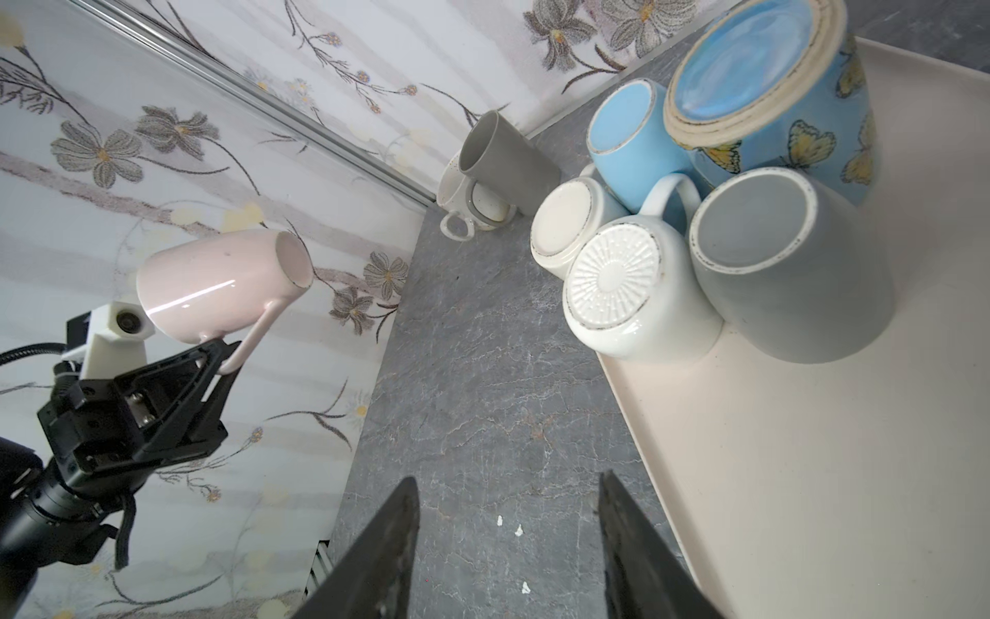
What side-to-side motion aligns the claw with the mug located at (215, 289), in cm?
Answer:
left: 22.9 centimetres
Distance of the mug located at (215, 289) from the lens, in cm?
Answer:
around 27.5 centimetres
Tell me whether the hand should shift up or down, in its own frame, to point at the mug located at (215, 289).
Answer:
down
